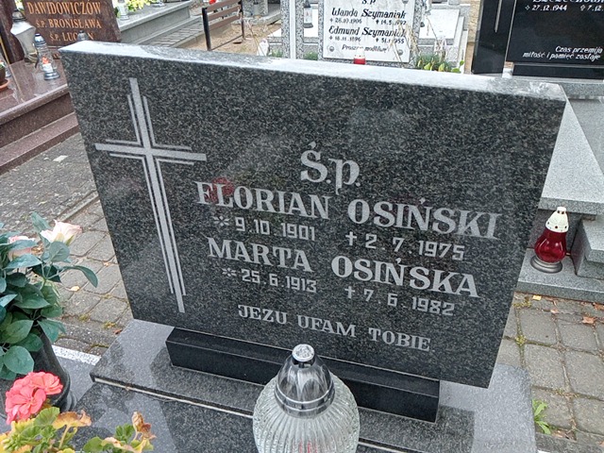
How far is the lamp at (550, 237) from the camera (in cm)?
178.3
